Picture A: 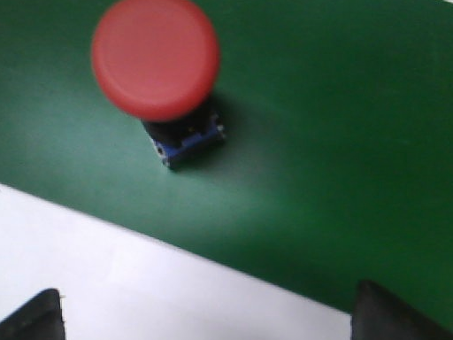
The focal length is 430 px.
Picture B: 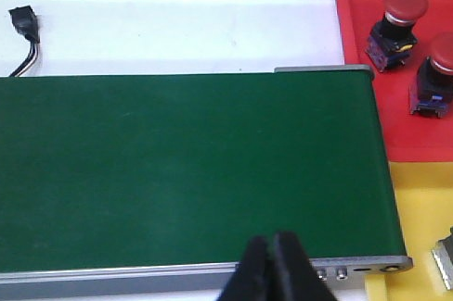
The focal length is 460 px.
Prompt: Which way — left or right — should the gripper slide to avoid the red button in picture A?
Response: right

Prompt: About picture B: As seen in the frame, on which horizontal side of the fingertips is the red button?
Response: right

